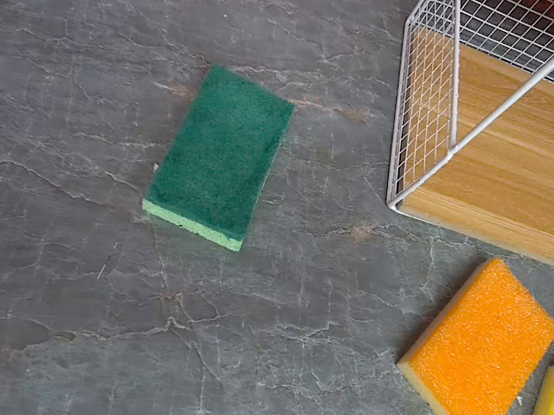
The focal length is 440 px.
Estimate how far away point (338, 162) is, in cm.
35.5
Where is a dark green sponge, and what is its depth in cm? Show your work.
Location: (218, 156)
Opposite edges: (188, 230), (254, 82)
Apparent span = √((254 - 188)² + (230 - 82)²) = 162 px
Real span ≈ 11.7 cm
Distance = focal length × real span / apparent span = 440 × 11.7 / 162 = 31.8 cm
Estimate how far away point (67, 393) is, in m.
0.247
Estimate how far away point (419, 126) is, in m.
0.371
